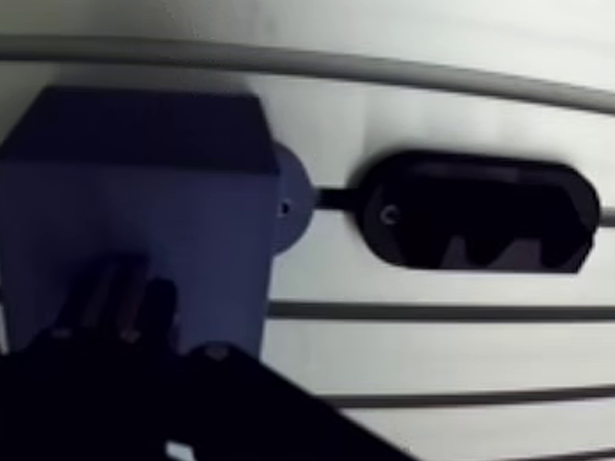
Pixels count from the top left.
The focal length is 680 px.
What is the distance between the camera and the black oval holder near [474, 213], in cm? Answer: ~23.4cm
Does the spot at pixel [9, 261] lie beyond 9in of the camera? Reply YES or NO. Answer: NO
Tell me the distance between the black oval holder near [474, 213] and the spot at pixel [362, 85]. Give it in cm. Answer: ~5.9cm
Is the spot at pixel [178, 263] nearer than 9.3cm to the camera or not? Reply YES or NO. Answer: NO
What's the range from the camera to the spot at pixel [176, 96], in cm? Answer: ~21.7cm
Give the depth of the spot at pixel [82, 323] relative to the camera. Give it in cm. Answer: ~14.1cm
